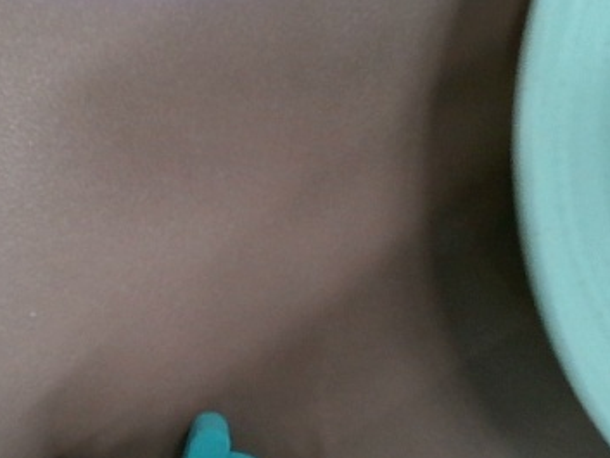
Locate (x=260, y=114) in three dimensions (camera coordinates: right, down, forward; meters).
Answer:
(-0.009, -0.023, 0.139)

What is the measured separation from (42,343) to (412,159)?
8.9 centimetres

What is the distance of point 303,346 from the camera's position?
0.15 metres

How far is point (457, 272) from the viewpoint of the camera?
0.15 meters

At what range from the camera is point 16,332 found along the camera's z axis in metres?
0.14

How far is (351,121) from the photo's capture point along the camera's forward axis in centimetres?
14.2

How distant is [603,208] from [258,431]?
0.287 feet

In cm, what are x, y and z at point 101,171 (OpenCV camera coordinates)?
(-4.2, -1.2, 13.7)

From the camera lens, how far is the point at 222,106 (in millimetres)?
138

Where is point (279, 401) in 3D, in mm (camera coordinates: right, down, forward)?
(-6, 39, 150)

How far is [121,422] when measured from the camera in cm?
14.5

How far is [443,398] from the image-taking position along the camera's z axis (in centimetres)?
15.4

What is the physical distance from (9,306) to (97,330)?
0.02m

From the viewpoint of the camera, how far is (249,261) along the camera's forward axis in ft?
0.47

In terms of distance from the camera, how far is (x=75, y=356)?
141 mm

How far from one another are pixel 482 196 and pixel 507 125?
1.5 cm

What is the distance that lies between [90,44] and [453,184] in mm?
81

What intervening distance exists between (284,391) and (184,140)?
6.0 centimetres
